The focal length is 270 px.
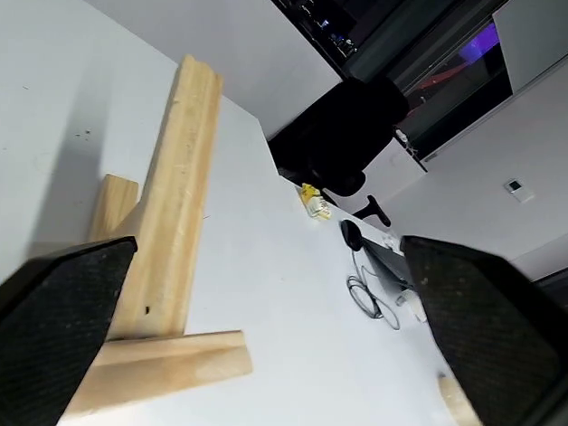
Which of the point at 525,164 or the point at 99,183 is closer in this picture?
the point at 99,183

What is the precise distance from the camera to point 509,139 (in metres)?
1.94

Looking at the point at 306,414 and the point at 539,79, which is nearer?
the point at 306,414

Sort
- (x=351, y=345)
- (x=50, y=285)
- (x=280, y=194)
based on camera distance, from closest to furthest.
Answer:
(x=50, y=285) → (x=351, y=345) → (x=280, y=194)

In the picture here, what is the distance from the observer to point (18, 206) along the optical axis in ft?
0.79

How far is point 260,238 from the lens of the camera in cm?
46.8

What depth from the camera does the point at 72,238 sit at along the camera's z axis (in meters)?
0.26

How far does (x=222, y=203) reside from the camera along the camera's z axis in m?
0.45

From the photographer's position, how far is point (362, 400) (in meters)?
0.40

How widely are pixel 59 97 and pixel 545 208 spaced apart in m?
2.30

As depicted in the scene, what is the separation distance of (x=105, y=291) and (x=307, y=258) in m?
0.48

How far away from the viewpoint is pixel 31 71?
1.122ft

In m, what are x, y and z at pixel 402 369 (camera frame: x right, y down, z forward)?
(0.235, 0.312, 0.539)

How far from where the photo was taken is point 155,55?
0.61 metres

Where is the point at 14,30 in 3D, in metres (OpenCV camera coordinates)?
(-0.366, -0.249, 0.361)

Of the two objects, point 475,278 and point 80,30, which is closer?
point 475,278

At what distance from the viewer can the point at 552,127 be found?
1.80m

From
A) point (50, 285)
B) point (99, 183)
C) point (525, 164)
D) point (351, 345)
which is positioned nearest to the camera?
point (50, 285)

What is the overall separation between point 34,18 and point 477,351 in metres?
0.63

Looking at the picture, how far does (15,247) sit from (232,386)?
0.773 ft

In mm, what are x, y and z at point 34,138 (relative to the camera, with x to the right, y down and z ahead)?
(-267, -80, 290)

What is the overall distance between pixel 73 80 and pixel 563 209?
2.30 metres

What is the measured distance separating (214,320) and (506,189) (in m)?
2.20
